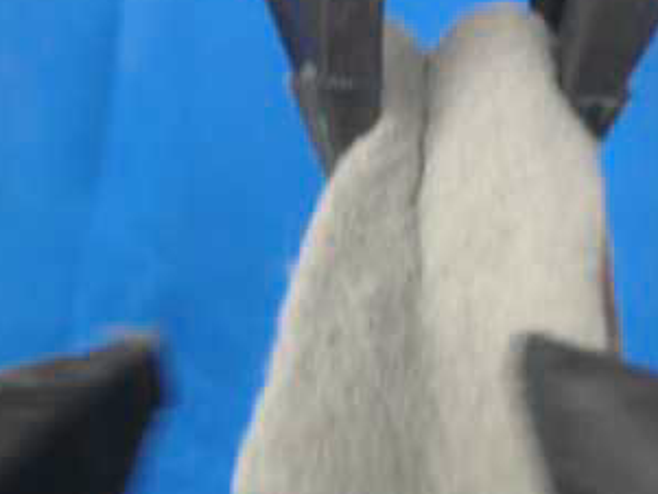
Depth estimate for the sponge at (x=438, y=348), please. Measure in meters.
approximately 0.203 meters
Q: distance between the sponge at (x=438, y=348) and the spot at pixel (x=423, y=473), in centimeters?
approximately 2.1 centimeters
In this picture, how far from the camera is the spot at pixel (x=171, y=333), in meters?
approximately 0.397 meters
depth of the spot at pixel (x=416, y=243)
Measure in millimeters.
approximately 219 millimeters
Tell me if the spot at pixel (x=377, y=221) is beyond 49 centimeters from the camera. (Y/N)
N
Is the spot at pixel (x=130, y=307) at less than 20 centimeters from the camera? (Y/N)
N
